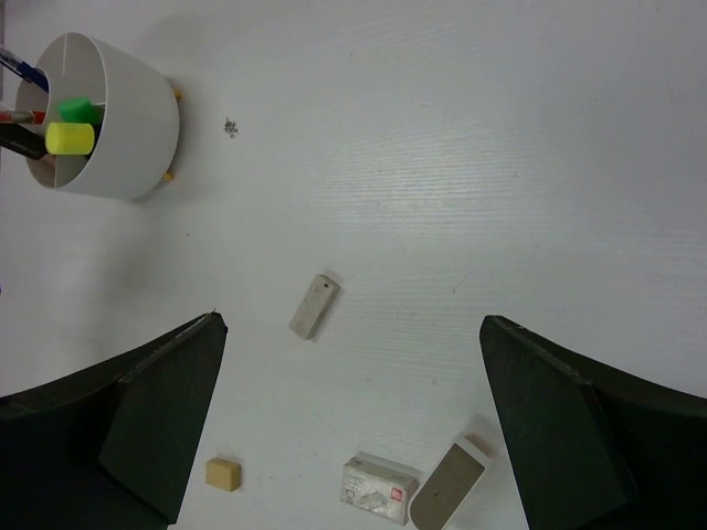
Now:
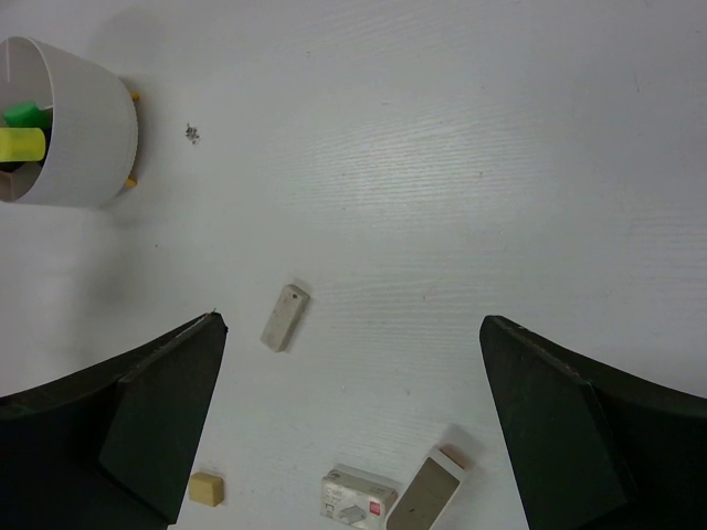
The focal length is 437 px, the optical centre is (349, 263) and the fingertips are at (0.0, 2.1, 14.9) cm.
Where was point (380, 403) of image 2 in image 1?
[405, 392]
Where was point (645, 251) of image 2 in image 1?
[672, 251]
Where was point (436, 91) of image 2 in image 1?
[475, 95]
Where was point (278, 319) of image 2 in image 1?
[308, 307]
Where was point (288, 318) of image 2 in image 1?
[318, 307]
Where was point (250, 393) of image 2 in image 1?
[274, 380]
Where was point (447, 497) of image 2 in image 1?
[472, 482]
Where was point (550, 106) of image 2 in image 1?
[584, 112]
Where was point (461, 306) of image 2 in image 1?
[490, 299]
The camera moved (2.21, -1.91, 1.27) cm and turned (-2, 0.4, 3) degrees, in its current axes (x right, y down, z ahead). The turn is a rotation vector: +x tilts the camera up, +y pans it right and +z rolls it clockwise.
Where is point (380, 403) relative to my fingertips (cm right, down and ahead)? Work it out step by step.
Same point in image 1: (405, 392)
Lens distortion: small
Corrected for the turn = (405, 392) rotated by (2, -0.4, -3) degrees = (408, 372)
Parallax in y = 372 - 403 = -31 px
Pixels from centre = 372 - 263 = 109 px
Depth = (focal length * move down - pixels from centre * move ahead) / parallax = (437 * (-1.91) - 109 * 1.27) / (-31) = (-834.67 - 138.43) / (-31) = -973.1 / (-31) = 31.4 cm
Right of the camera = (x - centre x) * depth / focal length = (380 - 349) * 31.4 / 437 = 2.2 cm
Down from the camera = (y - centre y) * depth / focal length = (403 - 263) * 31.4 / 437 = 10.1 cm
Offset = (right, down, depth) - fingertips = (2.2, 10.1, 31.4) - (0.0, 2.1, 14.9) = (2.2, 8.0, 16.5) cm
Between the fingers? no
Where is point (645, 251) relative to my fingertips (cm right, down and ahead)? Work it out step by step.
Same point in image 1: (672, 251)
Lens distortion: small
Corrected for the turn = (672, 251) rotated by (2, -0.4, -3) degrees = (667, 219)
Parallax in y = 219 - 251 = -32 px
Pixels from centre = 219 - 263 = -44 px
Depth = (focal length * move down - pixels from centre * move ahead) / parallax = (437 * (-1.91) - (-44) * 1.27) / (-32) = (-834.67 - (-55.88)) / (-32) = -778.79 / (-32) = 24.3 cm
Right of the camera ~ 16.7 cm
Down from the camera ~ -0.7 cm
Offset = (right, down, depth) - fingertips = (16.7, -0.7, 24.3) - (0.0, 2.1, 14.9) = (16.7, -2.8, 9.4) cm
Between the fingers? no
